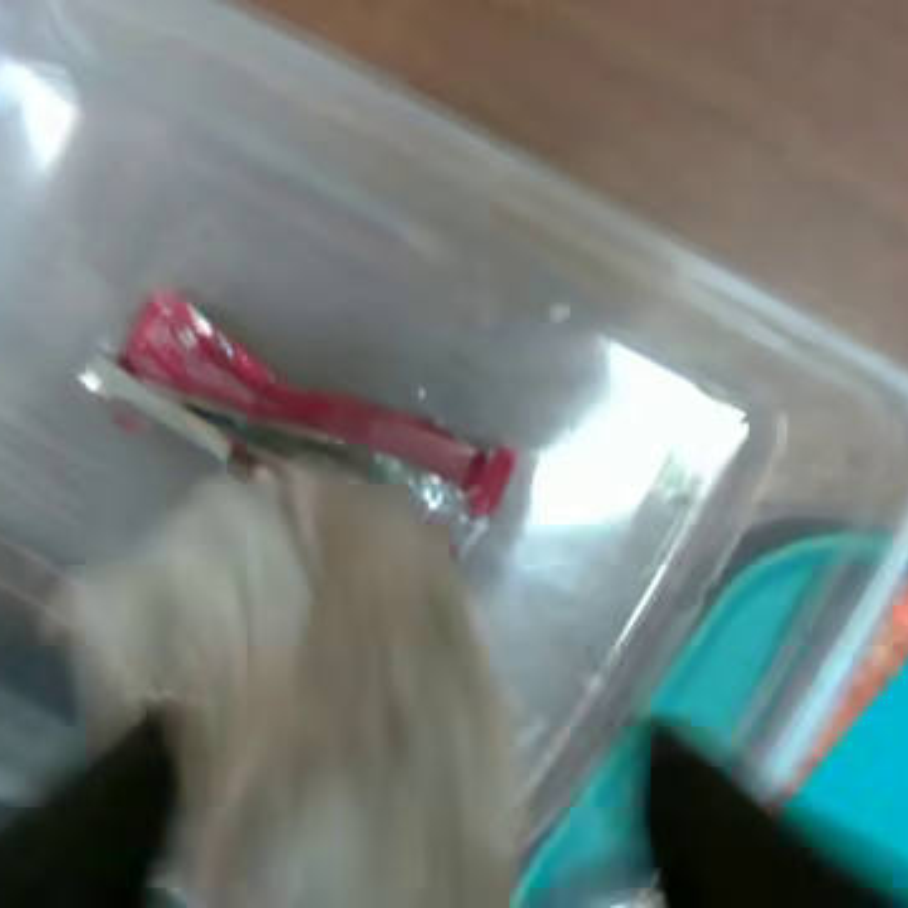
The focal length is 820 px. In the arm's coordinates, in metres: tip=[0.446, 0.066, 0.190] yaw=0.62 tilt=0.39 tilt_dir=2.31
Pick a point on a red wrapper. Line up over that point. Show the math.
Red wrapper: at (308, 414)
Spot straight below the gripper: (434, 514)
Gap right in the image ≈ -0.042 m
Gap up in the image ≈ 0.034 m
Image right, in the arm's axes = (cos(yaw), sin(yaw)) = (cos(0.62), sin(0.62)) = (0.814, 0.581)
Image up, in the arm's axes = (-sin(yaw), cos(yaw)) = (-0.581, 0.814)
Move = gap right × image right + gap up × image up = -0.042 × (0.814, 0.581) + 0.034 × (-0.581, 0.814) = (-0.054, 0.003) m
Target = tip + move = (0.446, 0.066) + (-0.054, 0.003) = (0.392, 0.069) m
Distance to move = √((-0.054)² + 0.003²) = 0.054 m
Lined up before moving (within 0.02 m)? 0.054 ≥ 0.02, so no
